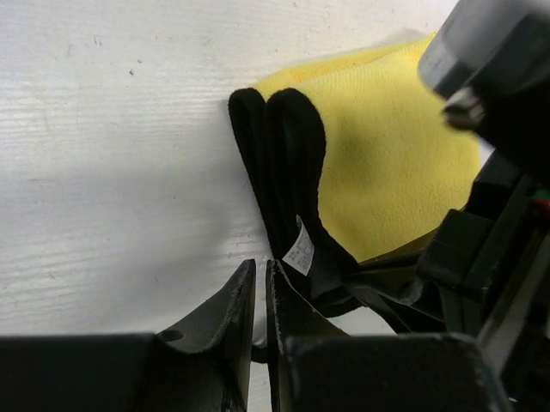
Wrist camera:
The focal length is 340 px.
### camera to the white label near (298, 249) distance pls
Report lengths in meters.
0.183

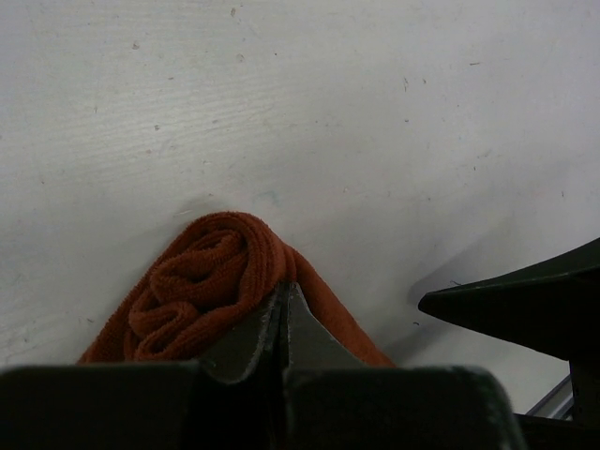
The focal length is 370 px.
### camera to the spot at pixel (377, 263) distance pls
Report lengths in meters.
0.204

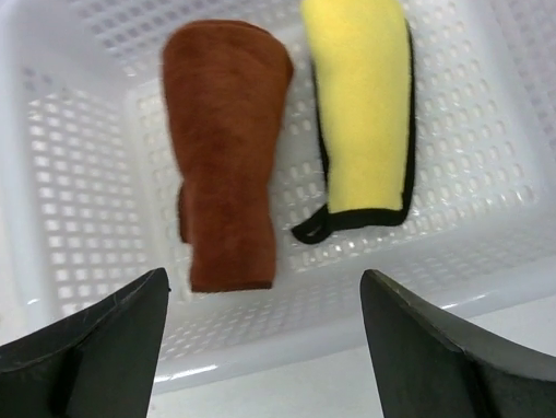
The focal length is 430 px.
### camera to the rust-brown towel near (226, 144) distance pls
Report lengths in meters.
0.263

